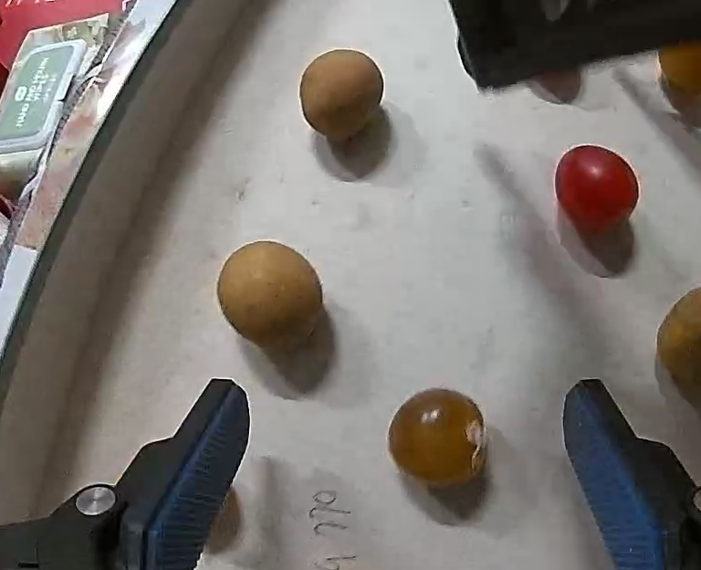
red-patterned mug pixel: Not found
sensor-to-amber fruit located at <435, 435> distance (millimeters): 121
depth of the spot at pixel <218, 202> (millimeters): 165
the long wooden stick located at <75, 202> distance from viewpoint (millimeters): No long wooden stick visible
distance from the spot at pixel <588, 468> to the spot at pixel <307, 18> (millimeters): 166
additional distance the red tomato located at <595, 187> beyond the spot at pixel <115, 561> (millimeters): 64
